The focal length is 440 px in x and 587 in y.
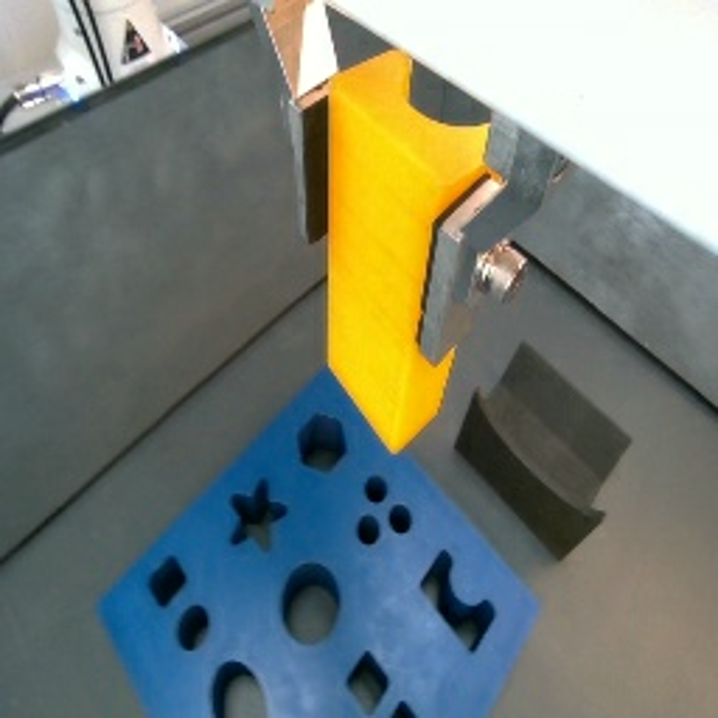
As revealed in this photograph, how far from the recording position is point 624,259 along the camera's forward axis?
0.494 metres

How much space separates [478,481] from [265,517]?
0.654 ft

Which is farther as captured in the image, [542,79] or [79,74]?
[79,74]

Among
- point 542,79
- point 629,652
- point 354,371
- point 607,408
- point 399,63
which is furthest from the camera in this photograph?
point 607,408

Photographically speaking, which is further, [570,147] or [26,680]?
[26,680]

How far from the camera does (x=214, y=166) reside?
1.438 feet

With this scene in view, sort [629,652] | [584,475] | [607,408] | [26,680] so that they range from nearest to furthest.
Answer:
1. [26,680]
2. [629,652]
3. [584,475]
4. [607,408]

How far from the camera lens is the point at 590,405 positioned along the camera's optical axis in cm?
41.6

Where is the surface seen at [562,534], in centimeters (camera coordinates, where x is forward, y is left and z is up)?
(36.6, -17.7, -10.9)

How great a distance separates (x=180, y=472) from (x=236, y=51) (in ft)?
1.049

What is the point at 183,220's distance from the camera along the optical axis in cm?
42.5

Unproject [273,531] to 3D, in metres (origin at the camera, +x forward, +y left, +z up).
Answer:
(0.336, 0.059, -0.098)

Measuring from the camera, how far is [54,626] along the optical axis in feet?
1.132

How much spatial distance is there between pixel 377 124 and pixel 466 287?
1.65 inches

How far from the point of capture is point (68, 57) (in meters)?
0.533

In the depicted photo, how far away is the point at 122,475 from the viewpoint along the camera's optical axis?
404 millimetres

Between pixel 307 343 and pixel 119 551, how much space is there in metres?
0.230

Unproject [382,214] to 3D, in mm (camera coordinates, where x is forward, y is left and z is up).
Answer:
(131, -10, 33)

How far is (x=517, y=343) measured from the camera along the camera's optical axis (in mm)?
492

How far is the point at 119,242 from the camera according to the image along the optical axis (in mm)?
396

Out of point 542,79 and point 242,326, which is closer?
point 542,79

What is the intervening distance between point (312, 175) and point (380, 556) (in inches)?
9.68

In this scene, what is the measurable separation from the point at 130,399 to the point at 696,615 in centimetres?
51.9
